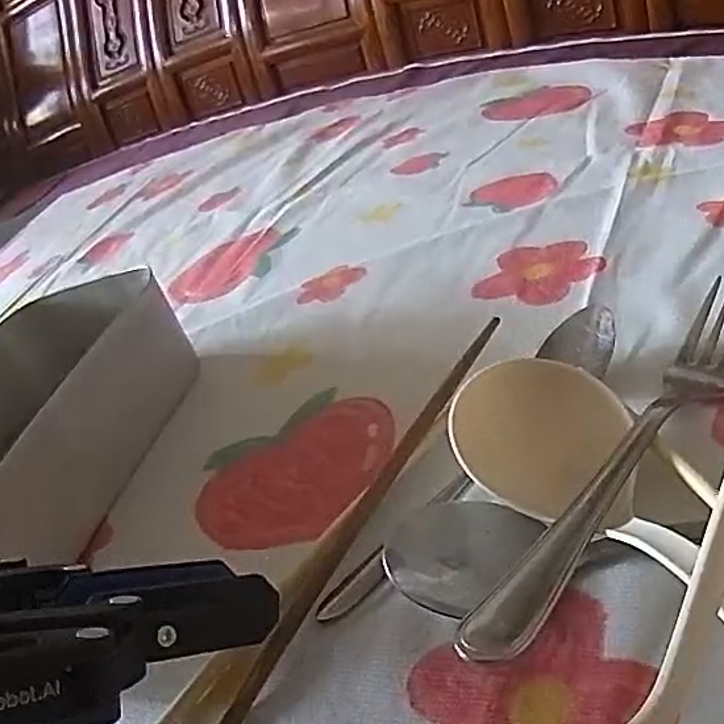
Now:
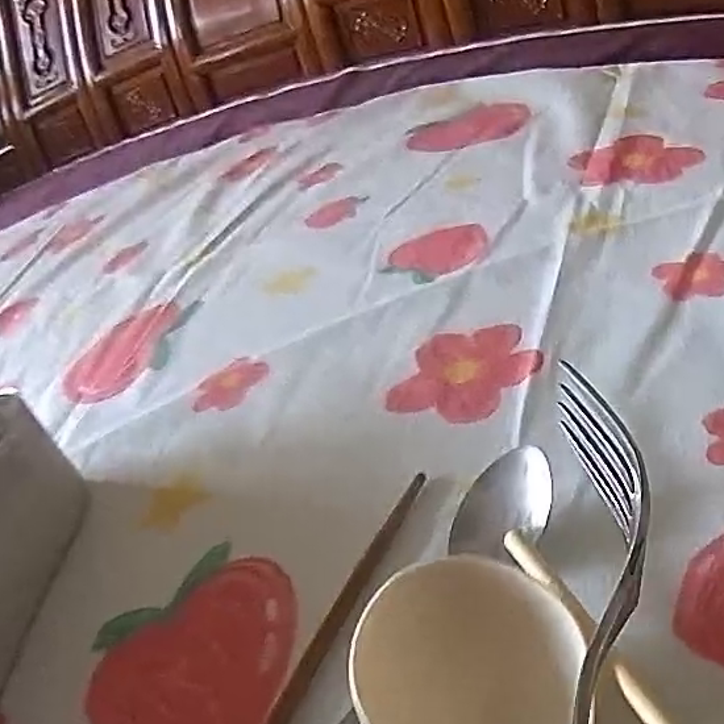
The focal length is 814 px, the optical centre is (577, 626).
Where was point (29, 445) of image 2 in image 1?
[154, 311]
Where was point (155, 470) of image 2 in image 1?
[264, 344]
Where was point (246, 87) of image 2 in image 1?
[312, 79]
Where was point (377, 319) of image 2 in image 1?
[462, 237]
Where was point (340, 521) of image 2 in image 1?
[434, 370]
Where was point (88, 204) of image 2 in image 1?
[174, 163]
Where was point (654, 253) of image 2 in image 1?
[699, 194]
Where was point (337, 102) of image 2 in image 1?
[410, 84]
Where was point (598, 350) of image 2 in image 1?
[651, 257]
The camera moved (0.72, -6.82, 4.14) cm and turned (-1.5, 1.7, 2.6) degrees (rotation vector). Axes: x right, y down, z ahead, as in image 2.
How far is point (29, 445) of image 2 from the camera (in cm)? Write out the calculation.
Same point in image 1: (154, 311)
Lens distortion: too large to triangulate
Depth by eye ≈ 24.5 cm
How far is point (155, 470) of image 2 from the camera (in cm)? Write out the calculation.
Same point in image 1: (264, 344)
Lens distortion: too large to triangulate
Depth by eye ≈ 28.4 cm
